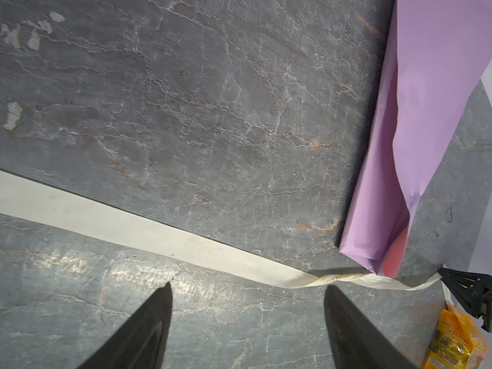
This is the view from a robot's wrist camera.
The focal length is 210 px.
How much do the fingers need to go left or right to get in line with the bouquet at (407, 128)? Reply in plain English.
Roughly 21.7 centimeters to the right.
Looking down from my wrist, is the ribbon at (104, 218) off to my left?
Yes.
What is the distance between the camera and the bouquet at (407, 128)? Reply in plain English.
The bouquet at (407, 128) sits about 26.9 centimeters away.
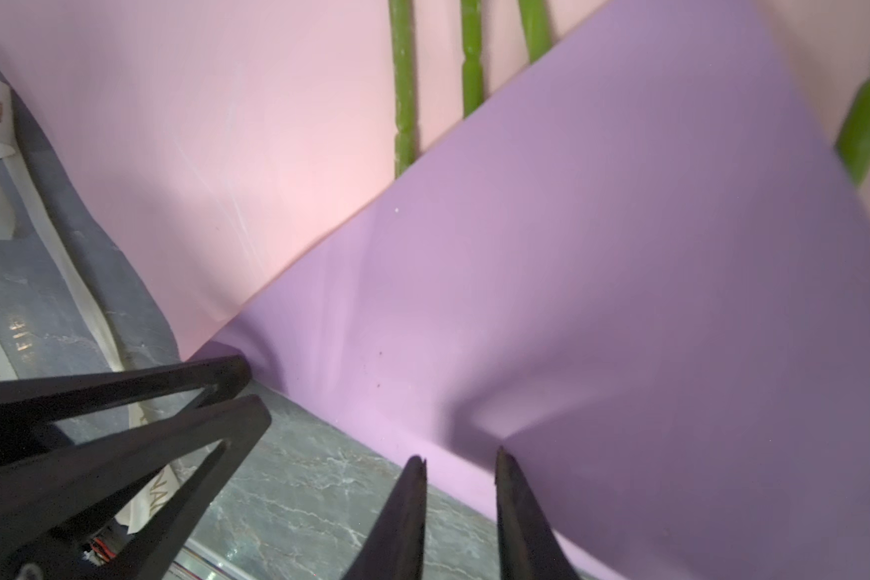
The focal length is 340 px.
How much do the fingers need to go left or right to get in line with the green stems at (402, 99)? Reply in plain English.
Roughly 1.3 centimeters to the left.
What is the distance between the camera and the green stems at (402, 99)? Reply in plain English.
The green stems at (402, 99) sits about 8.7 centimeters away.
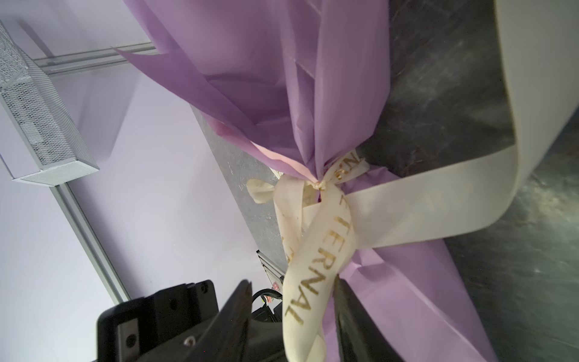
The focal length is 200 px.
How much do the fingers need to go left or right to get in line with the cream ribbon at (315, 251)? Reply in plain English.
Roughly 1.2 centimeters to the right.
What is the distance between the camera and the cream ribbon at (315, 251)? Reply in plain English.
The cream ribbon at (315, 251) sits about 9.3 centimeters away.
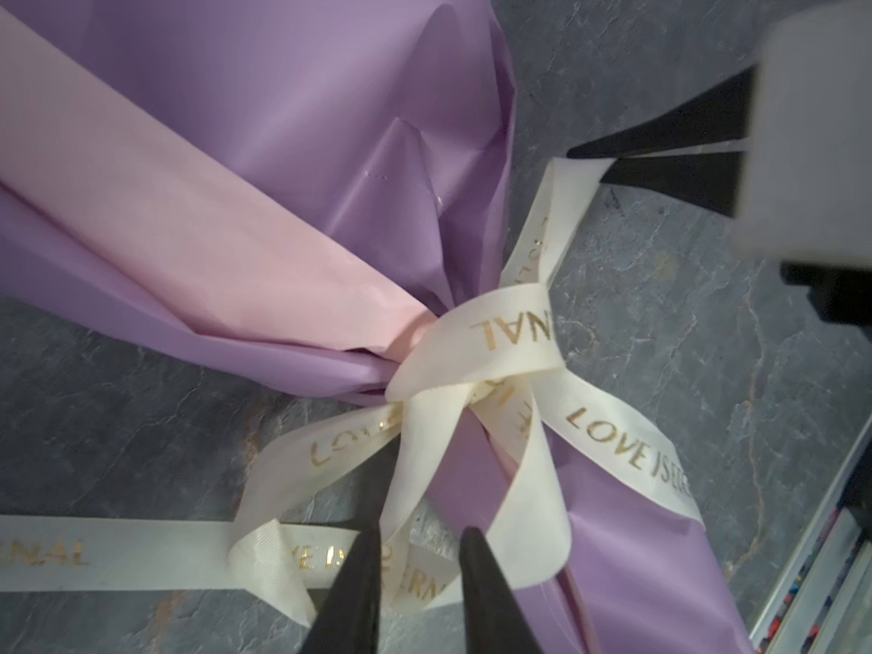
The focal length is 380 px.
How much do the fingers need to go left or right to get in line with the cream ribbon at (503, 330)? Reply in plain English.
Roughly 2.9 centimeters to the right.
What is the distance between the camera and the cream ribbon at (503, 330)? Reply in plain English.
The cream ribbon at (503, 330) sits about 11.5 centimeters away.
